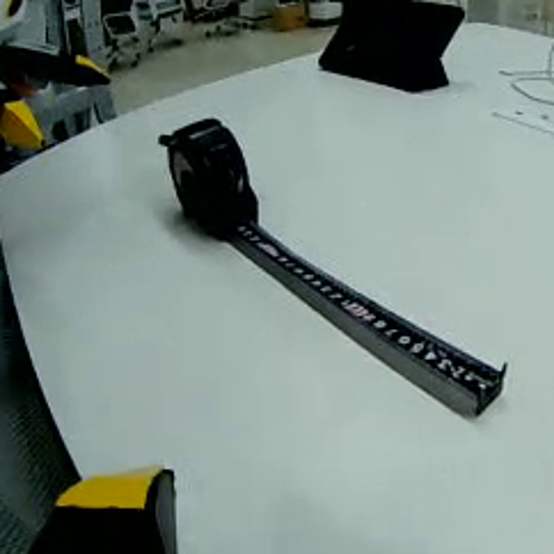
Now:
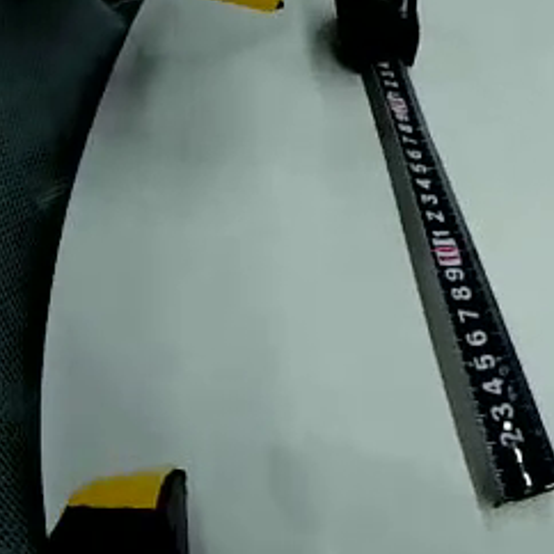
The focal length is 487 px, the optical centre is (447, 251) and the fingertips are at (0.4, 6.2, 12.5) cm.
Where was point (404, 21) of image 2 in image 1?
[241, 194]
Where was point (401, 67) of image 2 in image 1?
[254, 225]
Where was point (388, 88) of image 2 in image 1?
[254, 241]
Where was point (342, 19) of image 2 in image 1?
[189, 208]
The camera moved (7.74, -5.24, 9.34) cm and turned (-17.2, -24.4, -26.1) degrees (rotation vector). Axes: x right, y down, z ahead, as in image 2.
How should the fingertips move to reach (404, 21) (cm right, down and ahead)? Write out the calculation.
In image 1: (241, 194)
Lens distortion: too large to triangulate
Estimated depth ≈ 26.0 cm
Right of the camera ≈ -2.5 cm
Down from the camera ≈ -13.4 cm
From the fingertips = (right, down, depth) - fingertips = (-2.5, -13.4, 26.0) - (0.4, 6.2, 12.5) = (-2.9, -19.6, 13.5) cm
Between the fingers? no
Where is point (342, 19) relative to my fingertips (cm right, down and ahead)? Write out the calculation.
In image 1: (189, 208)
Lens distortion: too large to triangulate
Estimated depth ≈ 27.6 cm
Right of the camera ≈ -6.6 cm
Down from the camera ≈ -14.6 cm
From the fingertips = (right, down, depth) - fingertips = (-6.6, -14.6, 27.6) - (0.4, 6.2, 12.5) = (-7.0, -20.8, 15.1) cm
Between the fingers? no
